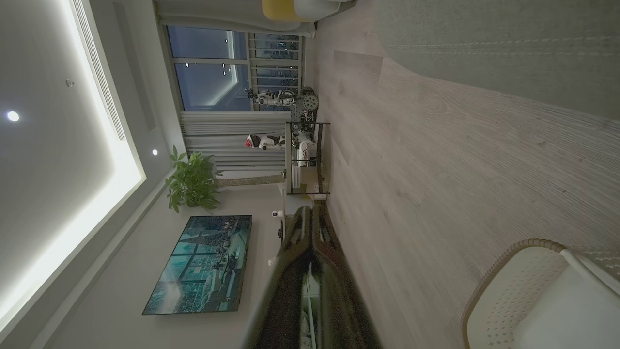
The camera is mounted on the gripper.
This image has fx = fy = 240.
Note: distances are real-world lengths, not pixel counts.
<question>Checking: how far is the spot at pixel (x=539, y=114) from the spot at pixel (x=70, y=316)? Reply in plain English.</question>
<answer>My estimate is 319 cm.</answer>
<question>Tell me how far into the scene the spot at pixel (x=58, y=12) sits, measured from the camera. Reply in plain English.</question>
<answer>221 cm or so.</answer>
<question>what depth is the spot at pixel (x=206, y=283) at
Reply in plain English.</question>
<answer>213 cm from the camera.</answer>
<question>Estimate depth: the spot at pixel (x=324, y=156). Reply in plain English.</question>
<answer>Around 275 cm.</answer>
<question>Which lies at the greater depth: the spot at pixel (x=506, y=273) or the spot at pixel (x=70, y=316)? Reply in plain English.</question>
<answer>The spot at pixel (x=70, y=316) is farther.</answer>
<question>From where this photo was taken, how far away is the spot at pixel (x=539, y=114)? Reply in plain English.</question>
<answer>Approximately 44 cm.</answer>
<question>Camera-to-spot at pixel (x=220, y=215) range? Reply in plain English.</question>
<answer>Around 290 cm.</answer>
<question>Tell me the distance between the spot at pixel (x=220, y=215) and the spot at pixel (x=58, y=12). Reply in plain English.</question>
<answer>That's roughly 258 cm.</answer>
